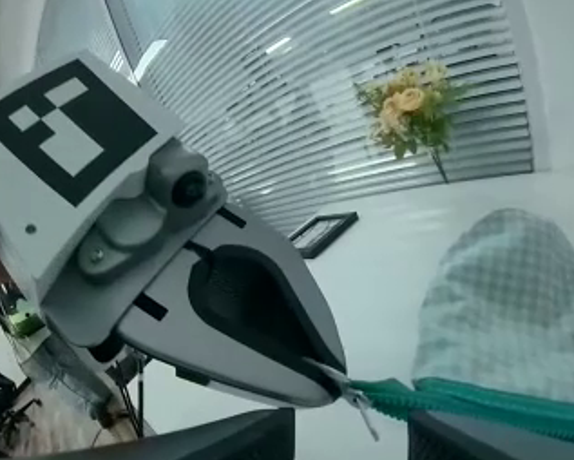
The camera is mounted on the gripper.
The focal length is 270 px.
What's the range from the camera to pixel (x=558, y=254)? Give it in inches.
Roughly 5.9 inches from the viewpoint.

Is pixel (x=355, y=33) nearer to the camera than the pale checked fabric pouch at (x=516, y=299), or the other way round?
The pale checked fabric pouch at (x=516, y=299) is in front.

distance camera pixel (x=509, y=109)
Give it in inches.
15.7 inches from the camera.

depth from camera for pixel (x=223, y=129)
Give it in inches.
It's 34.8 inches away.

